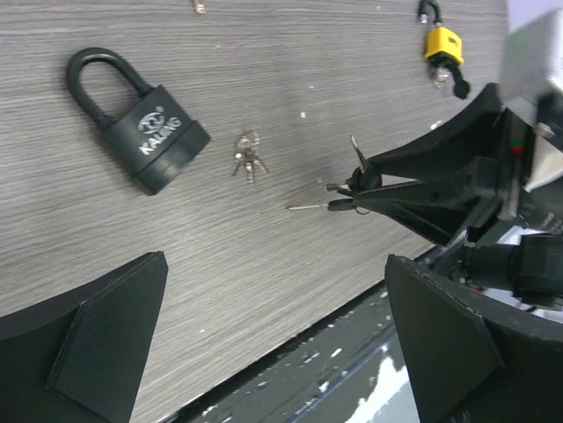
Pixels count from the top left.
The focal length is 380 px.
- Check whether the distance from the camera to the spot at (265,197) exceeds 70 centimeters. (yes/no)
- no
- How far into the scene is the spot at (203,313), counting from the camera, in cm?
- 28.6 centimeters
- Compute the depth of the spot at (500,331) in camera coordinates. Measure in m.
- 0.072 meters
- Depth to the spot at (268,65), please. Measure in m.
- 0.321 meters
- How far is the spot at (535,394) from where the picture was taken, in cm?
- 6.2 centimeters
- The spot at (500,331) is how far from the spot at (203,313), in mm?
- 242 millimeters
